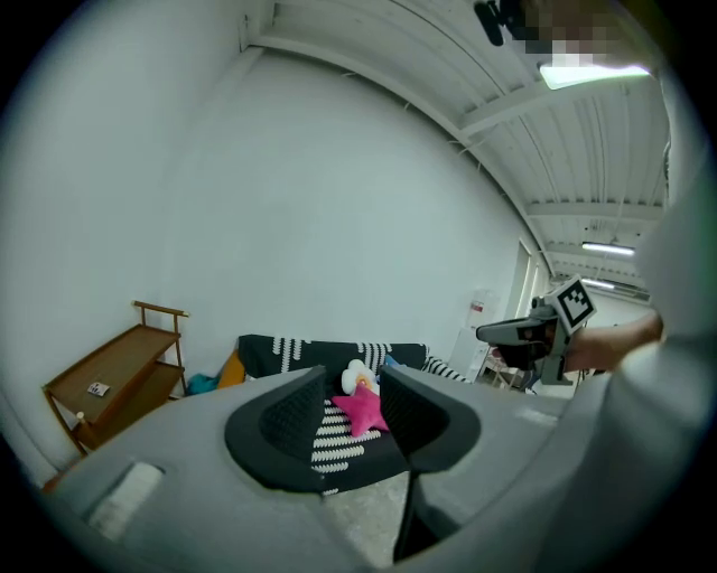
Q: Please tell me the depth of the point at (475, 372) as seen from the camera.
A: 1.74 m
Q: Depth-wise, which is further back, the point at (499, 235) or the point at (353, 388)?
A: the point at (499, 235)
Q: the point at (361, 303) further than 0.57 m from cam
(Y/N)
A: Y
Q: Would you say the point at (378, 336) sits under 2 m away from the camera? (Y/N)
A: Y
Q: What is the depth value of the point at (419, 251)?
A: 1.42 m
